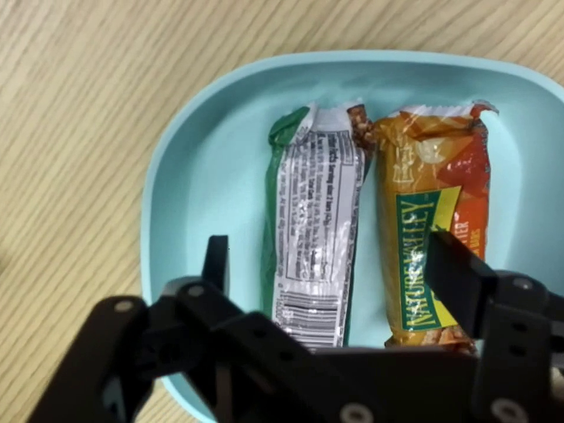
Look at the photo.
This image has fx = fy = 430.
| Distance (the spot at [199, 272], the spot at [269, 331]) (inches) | 4.8 |
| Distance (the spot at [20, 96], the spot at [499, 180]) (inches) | 8.7 |
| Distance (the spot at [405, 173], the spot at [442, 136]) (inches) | 0.7 |
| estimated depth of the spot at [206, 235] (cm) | 20.7 |
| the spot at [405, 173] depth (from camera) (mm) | 174 |
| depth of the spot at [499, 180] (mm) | 211 |
